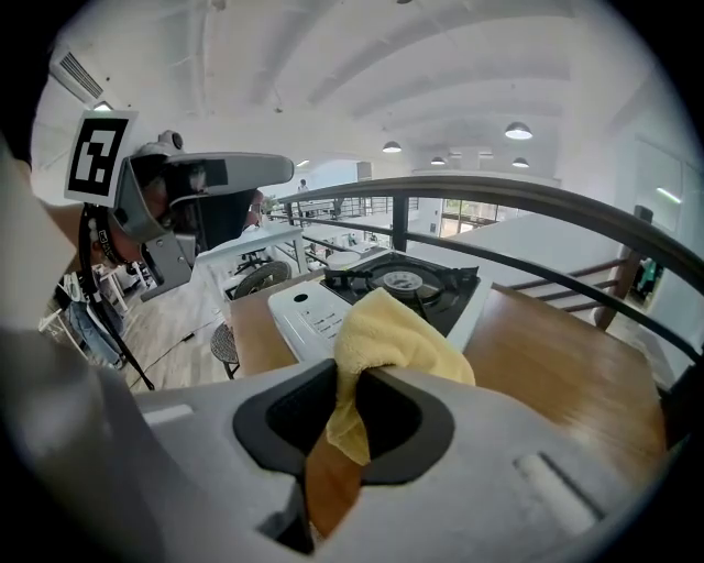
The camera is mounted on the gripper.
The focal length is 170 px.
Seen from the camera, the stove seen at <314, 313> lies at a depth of 0.224 m.
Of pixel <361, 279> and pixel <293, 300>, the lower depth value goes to pixel <293, 300>.
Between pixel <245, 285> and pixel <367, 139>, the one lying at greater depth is pixel <367, 139>.
